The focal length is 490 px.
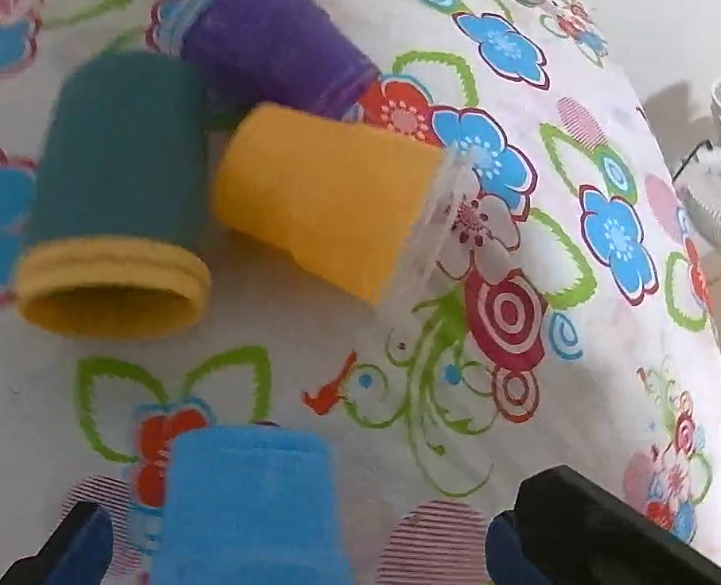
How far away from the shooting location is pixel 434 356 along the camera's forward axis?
215 mm

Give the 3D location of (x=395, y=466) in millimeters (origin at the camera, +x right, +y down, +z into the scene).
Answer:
(16, 70, 190)

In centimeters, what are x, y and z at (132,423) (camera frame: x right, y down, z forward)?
(-8.4, 4.7, 16.1)

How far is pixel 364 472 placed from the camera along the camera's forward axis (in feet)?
0.606

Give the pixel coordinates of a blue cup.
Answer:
(250, 571)

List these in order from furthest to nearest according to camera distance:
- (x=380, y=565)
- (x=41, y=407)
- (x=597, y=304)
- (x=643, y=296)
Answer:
(x=643, y=296) > (x=597, y=304) > (x=380, y=565) > (x=41, y=407)

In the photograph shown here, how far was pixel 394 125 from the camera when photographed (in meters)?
0.260

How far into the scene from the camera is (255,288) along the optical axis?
198 millimetres

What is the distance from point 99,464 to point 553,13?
535 millimetres

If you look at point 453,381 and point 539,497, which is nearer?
point 539,497

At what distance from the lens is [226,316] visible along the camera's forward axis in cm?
18.9

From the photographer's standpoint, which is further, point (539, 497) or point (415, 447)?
point (415, 447)

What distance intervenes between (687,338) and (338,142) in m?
0.292

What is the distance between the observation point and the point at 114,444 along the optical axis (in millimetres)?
156

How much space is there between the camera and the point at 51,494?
0.140m

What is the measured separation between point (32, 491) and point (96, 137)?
13.0 centimetres

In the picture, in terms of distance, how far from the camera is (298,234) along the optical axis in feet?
0.555

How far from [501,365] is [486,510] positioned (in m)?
0.069
